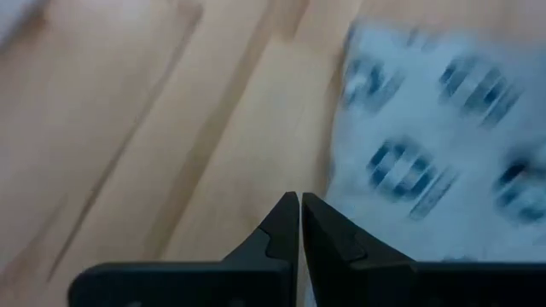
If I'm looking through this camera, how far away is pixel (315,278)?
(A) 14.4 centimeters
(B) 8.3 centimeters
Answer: B
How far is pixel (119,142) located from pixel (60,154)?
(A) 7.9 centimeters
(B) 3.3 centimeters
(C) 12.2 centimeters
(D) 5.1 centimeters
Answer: B
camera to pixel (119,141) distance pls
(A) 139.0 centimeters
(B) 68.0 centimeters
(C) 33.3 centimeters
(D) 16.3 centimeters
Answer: D
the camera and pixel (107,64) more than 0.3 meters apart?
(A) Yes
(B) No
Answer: B
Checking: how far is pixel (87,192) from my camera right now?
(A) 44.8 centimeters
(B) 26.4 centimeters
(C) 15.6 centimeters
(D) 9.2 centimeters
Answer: C
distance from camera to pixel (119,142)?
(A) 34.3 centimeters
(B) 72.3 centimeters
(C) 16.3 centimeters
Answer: C
